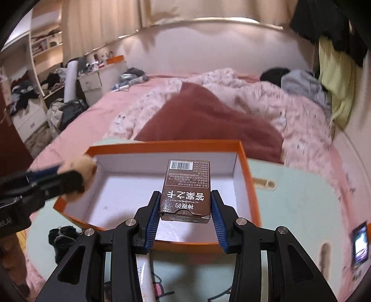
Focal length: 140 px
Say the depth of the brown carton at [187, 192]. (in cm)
Close to 11.2 centimeters.
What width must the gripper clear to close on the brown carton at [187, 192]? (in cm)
About 3.9 centimeters, judging by the image.
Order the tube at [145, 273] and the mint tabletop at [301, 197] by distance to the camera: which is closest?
The closer one is the tube.
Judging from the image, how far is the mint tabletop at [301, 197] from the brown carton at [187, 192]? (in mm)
roughly 199 millimeters
